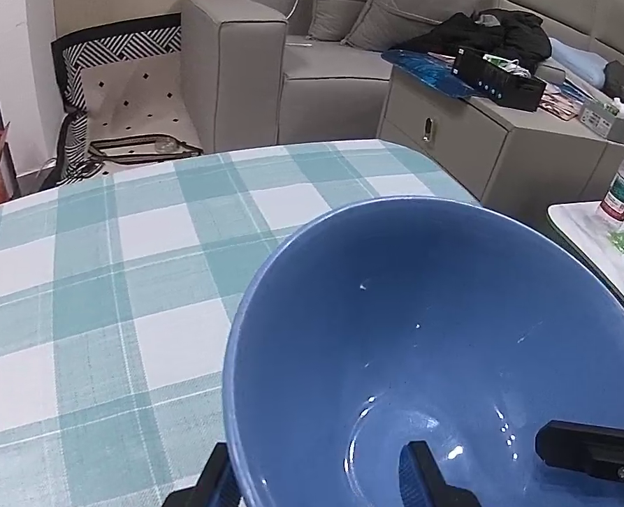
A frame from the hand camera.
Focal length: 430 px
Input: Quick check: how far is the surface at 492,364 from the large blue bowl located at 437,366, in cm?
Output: Close to 2.7 cm.
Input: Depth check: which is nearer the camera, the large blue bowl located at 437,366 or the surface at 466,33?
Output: The large blue bowl located at 437,366 is nearer the lens.
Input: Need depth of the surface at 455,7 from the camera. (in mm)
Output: It's 1354 mm away.
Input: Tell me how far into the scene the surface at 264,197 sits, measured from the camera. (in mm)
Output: It's roughly 482 mm from the lens.
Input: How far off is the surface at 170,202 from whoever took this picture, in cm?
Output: Roughly 45.9 cm.
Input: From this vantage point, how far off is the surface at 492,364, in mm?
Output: About 183 mm.
